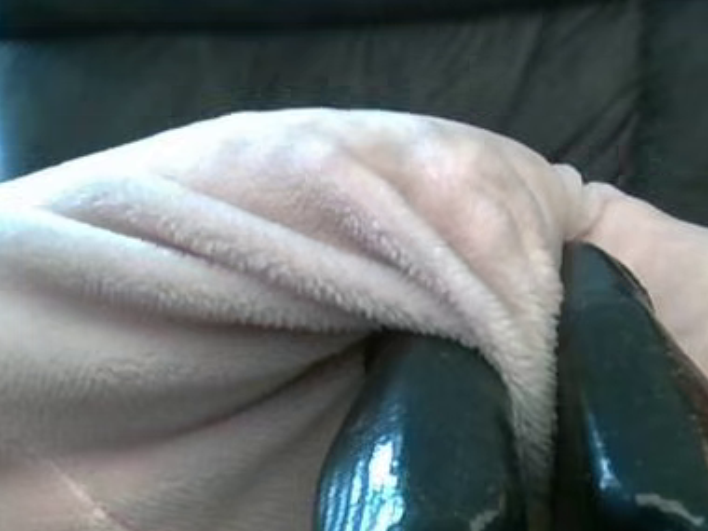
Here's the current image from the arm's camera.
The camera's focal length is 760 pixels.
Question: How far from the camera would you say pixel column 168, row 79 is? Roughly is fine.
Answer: About 31 inches.

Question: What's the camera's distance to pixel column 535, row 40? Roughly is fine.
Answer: About 28 inches.

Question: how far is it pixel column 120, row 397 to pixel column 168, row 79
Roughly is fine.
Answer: About 29 inches.

